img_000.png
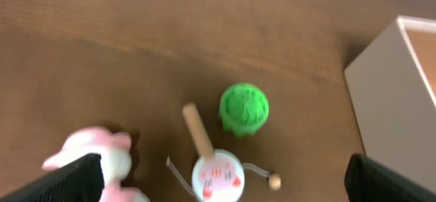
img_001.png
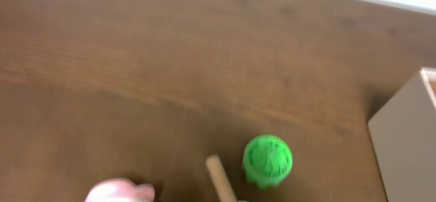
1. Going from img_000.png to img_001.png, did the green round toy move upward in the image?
no
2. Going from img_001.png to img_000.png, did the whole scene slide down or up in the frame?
up
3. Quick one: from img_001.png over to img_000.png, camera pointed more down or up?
down
